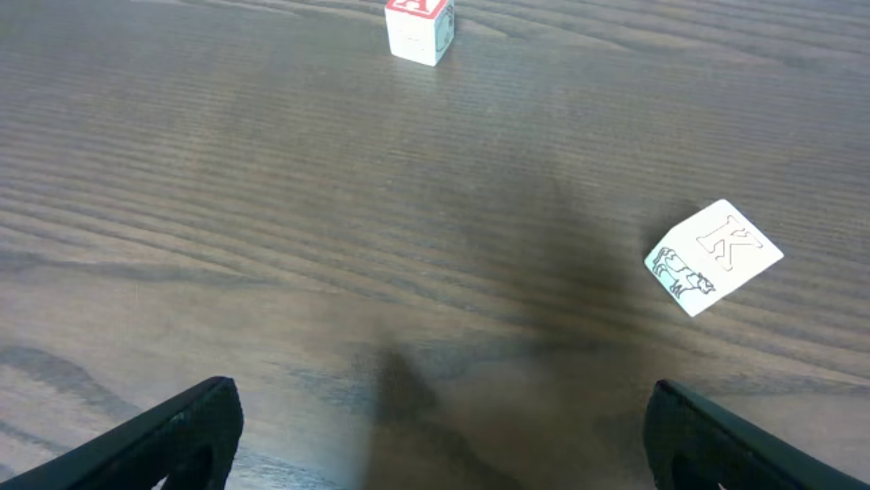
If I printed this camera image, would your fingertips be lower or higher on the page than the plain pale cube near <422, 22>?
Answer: lower
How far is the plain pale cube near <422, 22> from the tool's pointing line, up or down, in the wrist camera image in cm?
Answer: up 7.6
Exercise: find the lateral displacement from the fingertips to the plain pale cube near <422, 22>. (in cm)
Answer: left 0.8
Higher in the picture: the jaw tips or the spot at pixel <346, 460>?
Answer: the jaw tips
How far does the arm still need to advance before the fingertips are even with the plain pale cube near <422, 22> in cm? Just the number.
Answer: 19.4
